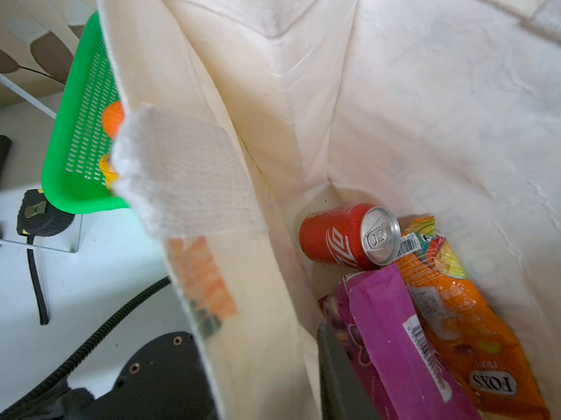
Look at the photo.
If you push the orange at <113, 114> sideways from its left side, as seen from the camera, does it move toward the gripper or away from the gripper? Toward the gripper.
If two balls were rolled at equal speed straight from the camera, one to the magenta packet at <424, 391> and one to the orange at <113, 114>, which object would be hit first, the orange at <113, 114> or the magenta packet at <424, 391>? The magenta packet.
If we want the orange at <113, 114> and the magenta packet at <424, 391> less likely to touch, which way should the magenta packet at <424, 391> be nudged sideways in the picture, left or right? Right.
